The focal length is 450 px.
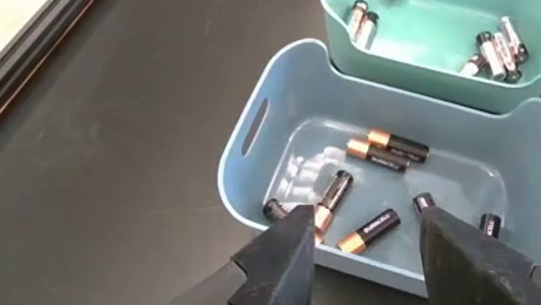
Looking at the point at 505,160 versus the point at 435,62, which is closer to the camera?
the point at 505,160

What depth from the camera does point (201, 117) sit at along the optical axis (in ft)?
1.227

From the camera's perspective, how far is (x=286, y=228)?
0.090 metres

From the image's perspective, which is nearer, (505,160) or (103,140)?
(505,160)

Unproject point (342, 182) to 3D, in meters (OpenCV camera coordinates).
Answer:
(0.053, 0.022, 0.321)

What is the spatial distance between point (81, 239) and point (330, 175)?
0.182m

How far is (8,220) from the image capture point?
34.0cm

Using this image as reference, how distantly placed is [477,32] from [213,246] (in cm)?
30.6

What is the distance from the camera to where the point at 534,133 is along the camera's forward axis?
0.278 meters

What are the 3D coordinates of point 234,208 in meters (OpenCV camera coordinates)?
(-0.020, 0.032, 0.261)

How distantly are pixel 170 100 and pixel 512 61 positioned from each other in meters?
0.297

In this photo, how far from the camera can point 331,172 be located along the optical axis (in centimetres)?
33.5

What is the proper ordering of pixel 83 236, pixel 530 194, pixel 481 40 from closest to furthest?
pixel 530 194 < pixel 83 236 < pixel 481 40

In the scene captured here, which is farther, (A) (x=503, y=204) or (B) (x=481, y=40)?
(B) (x=481, y=40)

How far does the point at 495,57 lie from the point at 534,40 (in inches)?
1.72

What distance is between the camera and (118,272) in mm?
314

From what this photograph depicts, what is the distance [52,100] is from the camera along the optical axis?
0.392 metres

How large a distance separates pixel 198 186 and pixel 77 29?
0.671 feet

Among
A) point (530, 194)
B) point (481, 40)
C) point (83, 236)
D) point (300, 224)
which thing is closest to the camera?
point (300, 224)

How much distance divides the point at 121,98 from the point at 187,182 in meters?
0.101

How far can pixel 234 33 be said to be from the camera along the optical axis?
41.8 cm

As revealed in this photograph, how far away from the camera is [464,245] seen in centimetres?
7.8

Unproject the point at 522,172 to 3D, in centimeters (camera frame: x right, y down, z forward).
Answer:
(17.9, 1.4, 29.6)
